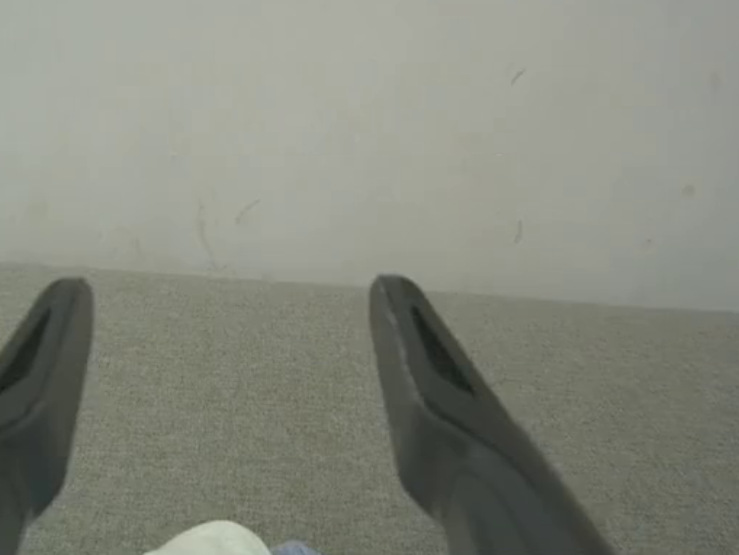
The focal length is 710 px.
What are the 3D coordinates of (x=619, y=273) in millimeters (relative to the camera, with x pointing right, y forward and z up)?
(200, 621, 5)

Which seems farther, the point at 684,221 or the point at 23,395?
the point at 684,221

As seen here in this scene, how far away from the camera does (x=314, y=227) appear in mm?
584

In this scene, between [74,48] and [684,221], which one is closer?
[74,48]

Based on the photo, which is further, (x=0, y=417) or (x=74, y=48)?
(x=74, y=48)

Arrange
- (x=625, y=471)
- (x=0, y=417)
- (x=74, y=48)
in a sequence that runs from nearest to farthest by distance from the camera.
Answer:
(x=0, y=417), (x=625, y=471), (x=74, y=48)

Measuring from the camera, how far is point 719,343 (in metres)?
0.417

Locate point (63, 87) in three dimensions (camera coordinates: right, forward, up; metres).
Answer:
(-0.235, 0.511, 0.145)

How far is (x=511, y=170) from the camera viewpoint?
57.0 cm

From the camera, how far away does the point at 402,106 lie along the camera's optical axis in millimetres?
538

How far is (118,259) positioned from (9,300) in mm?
201

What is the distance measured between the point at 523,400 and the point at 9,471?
0.305 m

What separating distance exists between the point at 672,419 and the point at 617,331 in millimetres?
75

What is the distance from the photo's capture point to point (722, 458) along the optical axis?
0.334m

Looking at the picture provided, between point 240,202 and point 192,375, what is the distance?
24.5cm

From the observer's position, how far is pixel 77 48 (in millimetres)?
496

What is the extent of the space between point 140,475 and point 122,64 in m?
0.337

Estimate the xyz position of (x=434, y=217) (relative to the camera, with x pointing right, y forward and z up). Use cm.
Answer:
(5.0, 58.6, 4.9)

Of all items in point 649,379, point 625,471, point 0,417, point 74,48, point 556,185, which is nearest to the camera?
point 0,417

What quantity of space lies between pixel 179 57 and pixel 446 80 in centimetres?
20.0

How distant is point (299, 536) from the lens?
0.896ft

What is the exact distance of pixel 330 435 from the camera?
12.67 inches

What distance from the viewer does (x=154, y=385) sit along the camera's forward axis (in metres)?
0.338
